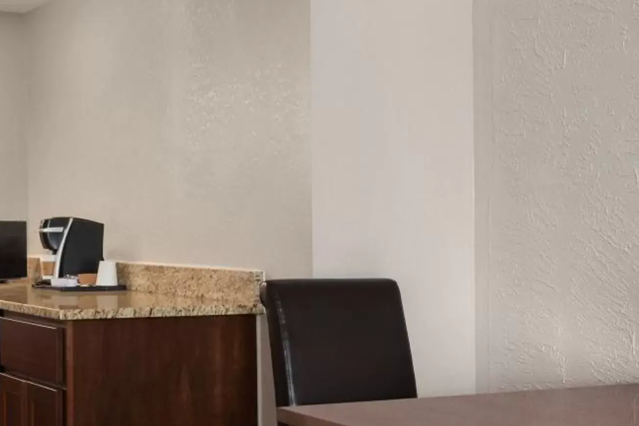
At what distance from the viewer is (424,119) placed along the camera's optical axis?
3520 mm

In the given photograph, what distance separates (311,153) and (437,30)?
1.75 feet

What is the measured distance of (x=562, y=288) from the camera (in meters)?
3.27

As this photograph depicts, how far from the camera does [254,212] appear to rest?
3.63m

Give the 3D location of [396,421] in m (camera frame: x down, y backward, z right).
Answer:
(0.37, -2.22, 0.14)

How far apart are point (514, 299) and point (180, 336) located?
914 millimetres

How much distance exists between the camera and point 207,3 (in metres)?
3.88

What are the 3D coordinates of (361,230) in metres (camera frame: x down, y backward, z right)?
(0.05, -3.41, 0.11)

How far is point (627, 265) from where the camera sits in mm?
3057

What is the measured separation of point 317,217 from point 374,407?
3.32 feet

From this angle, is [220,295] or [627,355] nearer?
[627,355]

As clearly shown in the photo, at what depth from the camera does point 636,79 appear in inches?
119

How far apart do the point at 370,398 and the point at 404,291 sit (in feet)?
1.92

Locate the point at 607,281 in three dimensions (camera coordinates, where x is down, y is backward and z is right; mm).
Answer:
(170, -3116, 710)

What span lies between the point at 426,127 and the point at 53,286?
60.6 inches

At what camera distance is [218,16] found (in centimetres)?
382

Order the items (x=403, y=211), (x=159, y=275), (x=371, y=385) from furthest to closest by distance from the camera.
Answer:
(x=159, y=275)
(x=403, y=211)
(x=371, y=385)

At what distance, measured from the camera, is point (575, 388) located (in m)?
2.67

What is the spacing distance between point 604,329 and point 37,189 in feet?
10.1

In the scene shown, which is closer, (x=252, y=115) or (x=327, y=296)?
(x=327, y=296)

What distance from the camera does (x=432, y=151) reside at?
353 centimetres

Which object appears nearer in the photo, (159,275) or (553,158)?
(553,158)

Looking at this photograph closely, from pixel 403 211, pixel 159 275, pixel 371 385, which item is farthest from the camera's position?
pixel 159 275
